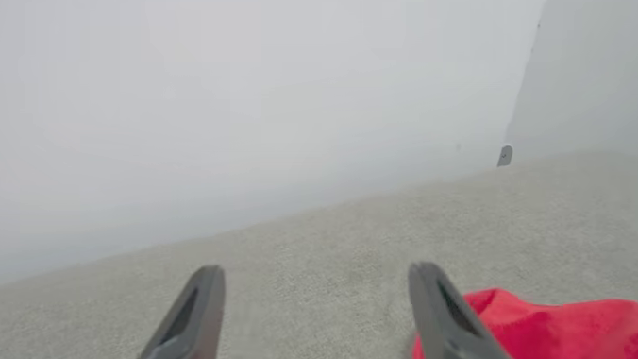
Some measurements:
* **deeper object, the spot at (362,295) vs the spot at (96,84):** The spot at (96,84)
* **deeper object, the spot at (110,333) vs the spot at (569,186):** The spot at (569,186)
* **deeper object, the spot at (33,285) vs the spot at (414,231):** The spot at (414,231)
